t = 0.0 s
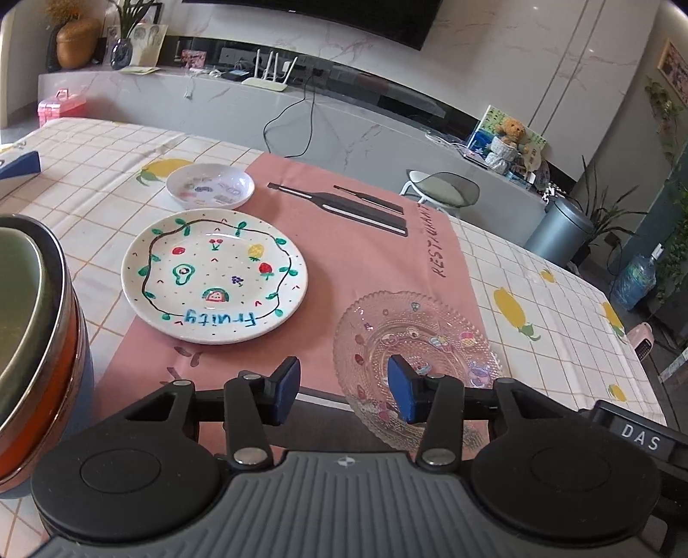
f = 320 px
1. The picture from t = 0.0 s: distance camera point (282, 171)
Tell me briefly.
Point (282, 171) appears at a camera distance of 0.385m.
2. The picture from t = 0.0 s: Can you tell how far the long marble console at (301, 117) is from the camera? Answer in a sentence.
By my estimate, the long marble console at (301, 117) is 1.210m from the camera.
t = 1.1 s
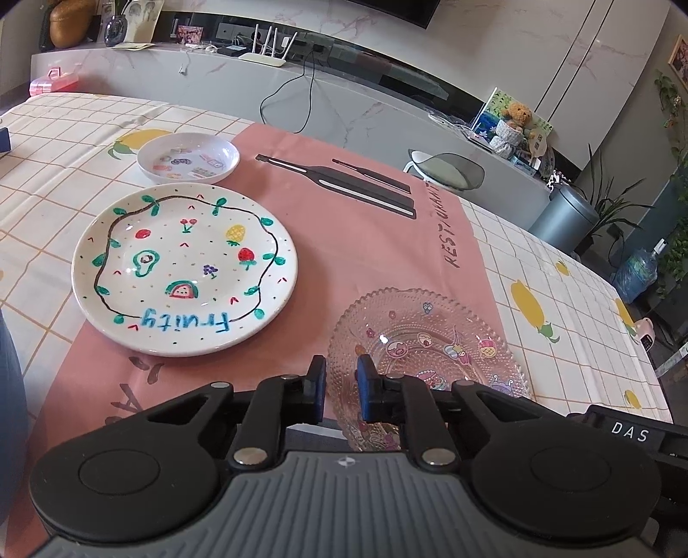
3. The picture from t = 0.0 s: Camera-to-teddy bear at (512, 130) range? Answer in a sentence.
The camera sees the teddy bear at (512, 130) at a depth of 1.269m.
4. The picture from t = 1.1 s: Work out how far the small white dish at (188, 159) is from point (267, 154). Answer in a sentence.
The small white dish at (188, 159) and point (267, 154) sit about 0.084m from each other.
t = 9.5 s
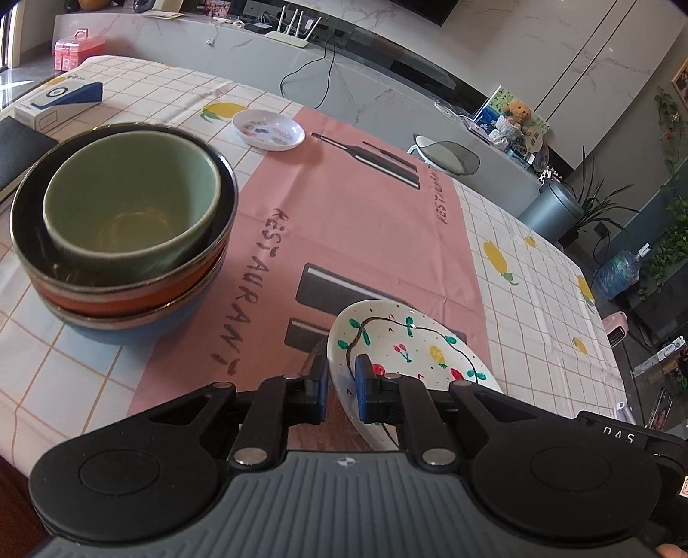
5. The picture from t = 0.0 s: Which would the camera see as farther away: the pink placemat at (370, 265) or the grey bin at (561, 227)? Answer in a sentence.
Of the pink placemat at (370, 265) and the grey bin at (561, 227), the more remote from the camera is the grey bin.
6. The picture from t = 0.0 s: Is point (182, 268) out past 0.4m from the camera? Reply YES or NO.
NO
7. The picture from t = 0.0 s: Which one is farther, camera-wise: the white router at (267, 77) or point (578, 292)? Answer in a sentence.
When the white router at (267, 77) and point (578, 292) are compared by camera distance, the farther is the white router at (267, 77).
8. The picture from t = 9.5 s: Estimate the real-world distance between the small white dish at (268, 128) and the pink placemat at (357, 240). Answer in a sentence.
The distance separating the small white dish at (268, 128) and the pink placemat at (357, 240) is roughly 0.202m.
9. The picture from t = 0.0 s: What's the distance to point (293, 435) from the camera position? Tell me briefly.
The distance from the camera to point (293, 435) is 0.167m.
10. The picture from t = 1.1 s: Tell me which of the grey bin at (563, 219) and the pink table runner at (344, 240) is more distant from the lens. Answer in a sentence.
Of the grey bin at (563, 219) and the pink table runner at (344, 240), the one farther from the camera is the grey bin.
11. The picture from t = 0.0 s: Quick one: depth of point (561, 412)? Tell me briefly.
The depth of point (561, 412) is 0.071m.
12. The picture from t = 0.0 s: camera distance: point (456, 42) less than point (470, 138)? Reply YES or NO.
YES
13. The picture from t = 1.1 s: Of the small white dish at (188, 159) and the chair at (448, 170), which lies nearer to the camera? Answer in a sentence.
Of the small white dish at (188, 159) and the chair at (448, 170), the one in front from the camera's view is the small white dish.
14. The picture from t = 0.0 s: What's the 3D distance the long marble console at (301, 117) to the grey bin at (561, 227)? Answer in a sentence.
As the crow flies, the long marble console at (301, 117) to the grey bin at (561, 227) is 1.250m.
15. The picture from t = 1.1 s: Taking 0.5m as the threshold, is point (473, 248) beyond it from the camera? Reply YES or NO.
NO
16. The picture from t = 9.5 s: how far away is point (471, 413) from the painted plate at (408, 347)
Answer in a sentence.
distance from the painted plate at (408, 347) to point (471, 413) is roughly 0.119m
